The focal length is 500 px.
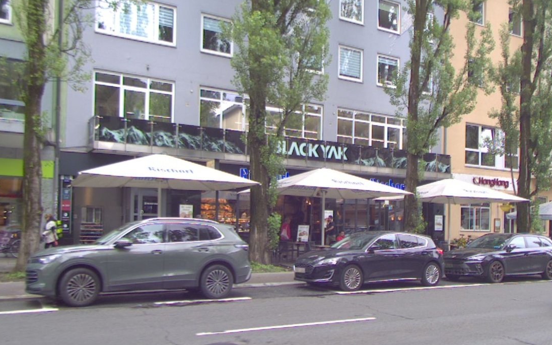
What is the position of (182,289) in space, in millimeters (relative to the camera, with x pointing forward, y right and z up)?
(11471, -2174, -2608)

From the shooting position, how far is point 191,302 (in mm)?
9460

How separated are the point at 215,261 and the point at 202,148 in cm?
1079

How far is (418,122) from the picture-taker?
2018 cm

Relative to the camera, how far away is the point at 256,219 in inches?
660

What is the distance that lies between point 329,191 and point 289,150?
255 cm

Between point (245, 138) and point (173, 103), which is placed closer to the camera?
point (245, 138)

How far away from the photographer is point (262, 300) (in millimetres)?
9755

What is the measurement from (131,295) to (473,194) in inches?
750

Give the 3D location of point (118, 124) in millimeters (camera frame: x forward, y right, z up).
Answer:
(19210, -5930, 1707)

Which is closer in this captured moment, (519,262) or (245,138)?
(519,262)

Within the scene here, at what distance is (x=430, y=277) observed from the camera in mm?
13252

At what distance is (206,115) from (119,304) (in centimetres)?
1937

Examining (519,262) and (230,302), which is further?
(519,262)

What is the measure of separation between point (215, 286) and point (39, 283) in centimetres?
330

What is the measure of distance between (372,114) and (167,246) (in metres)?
19.7

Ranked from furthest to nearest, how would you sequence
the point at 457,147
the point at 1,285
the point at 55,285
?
the point at 457,147 → the point at 1,285 → the point at 55,285

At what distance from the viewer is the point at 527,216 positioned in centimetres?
2364

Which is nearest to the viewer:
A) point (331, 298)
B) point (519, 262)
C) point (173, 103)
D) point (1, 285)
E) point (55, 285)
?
point (55, 285)

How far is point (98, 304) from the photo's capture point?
892cm

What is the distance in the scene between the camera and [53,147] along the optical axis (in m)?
19.3

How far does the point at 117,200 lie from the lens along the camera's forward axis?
22.5 m

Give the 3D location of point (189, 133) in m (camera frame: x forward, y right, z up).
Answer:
(20.47, -3.49, 1.49)
